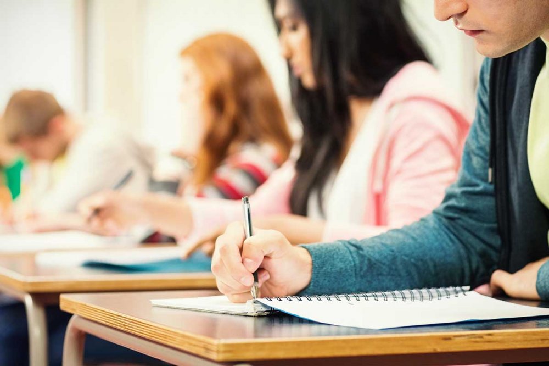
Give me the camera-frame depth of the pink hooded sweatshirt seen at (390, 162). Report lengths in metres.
2.439 metres
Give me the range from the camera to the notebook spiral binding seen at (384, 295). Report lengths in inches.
66.5 inches
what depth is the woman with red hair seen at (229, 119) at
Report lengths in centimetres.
346.8 centimetres
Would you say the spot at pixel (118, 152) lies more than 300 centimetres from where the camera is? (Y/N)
Y
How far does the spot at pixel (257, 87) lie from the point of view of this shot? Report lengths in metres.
3.487 metres
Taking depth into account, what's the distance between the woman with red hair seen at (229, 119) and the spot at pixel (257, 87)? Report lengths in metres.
0.124 metres
